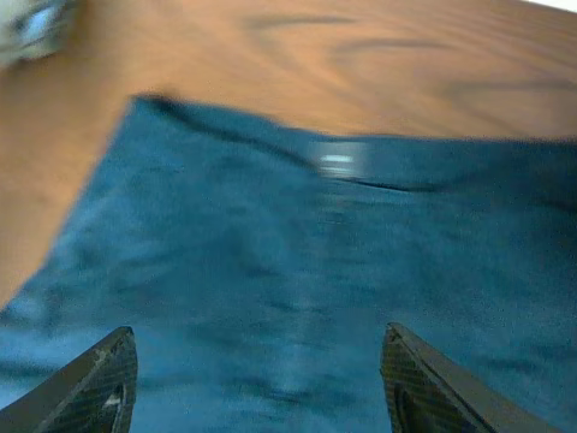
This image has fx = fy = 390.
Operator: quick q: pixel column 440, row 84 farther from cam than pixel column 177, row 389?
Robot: Yes.
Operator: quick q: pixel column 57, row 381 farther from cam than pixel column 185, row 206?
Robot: No.
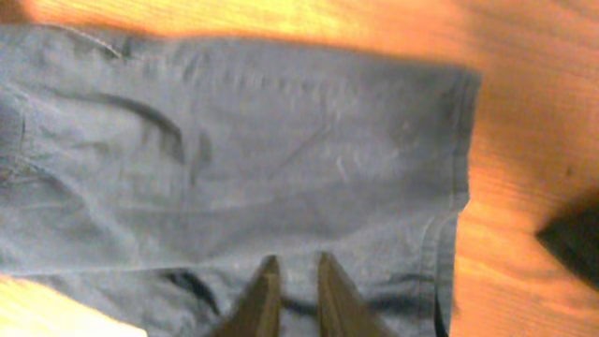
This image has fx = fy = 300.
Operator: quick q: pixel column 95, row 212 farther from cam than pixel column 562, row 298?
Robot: Yes.
